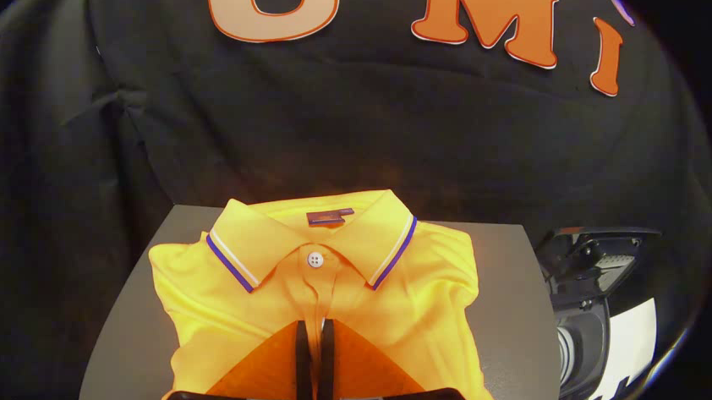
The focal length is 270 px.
Guess how far the surface at column 376, row 112 is from the lens. (in centimeters) A rough figure will do. Leave out the unit.
60
distance from camera to the surface at column 345, row 127, in centimeters? A rough figure will do. Leave out the unit.
63
Estimate the depth separation of the black cloth wall located at column 309, row 130 relative to the grey table located at column 512, row 298. (in centimeters) A rough figure will do. Leave out the unit.
43
How far away from the viewer does the surface at column 276, row 56 sit, in centimeters? A rough figure will do. Leave out the unit.
49
For this image, is the camera closer to the surface at column 320, row 35 or not, when compared with the surface at column 466, row 184? (Y/N)
Y
closer one? the surface at column 193, row 31 / the surface at column 242, row 136
surface at column 193, row 31
Please give distance of the surface at column 193, row 31 from the grey table located at column 512, row 298. (in centimeters) A rough figure will do. Leave out the unit.
76
